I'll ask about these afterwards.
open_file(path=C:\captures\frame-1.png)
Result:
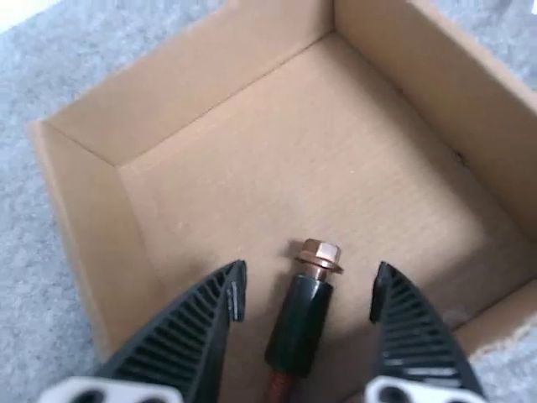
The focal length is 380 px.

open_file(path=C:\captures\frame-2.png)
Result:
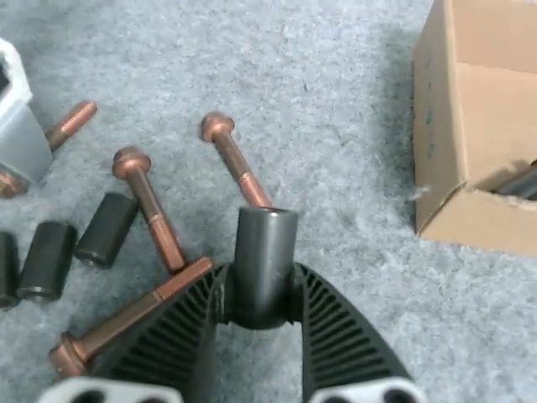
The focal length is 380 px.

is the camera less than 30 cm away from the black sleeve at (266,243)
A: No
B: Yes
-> B
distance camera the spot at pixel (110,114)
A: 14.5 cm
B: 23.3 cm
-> B
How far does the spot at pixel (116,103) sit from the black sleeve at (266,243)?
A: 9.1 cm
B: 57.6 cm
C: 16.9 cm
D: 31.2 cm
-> C
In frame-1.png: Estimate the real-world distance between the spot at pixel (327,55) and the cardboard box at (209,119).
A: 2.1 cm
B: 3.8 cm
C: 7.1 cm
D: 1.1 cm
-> C
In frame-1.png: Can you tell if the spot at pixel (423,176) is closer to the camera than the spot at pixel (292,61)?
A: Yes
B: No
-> A
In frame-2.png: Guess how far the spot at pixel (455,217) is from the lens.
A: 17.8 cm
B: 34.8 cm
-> A
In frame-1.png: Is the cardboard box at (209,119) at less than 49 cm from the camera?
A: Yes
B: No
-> A
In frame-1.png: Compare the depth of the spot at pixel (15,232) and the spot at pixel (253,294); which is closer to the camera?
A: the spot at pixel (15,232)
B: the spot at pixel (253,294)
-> B
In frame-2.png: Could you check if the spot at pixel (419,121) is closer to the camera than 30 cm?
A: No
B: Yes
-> B
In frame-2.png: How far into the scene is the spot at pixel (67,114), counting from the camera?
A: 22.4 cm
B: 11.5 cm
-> A
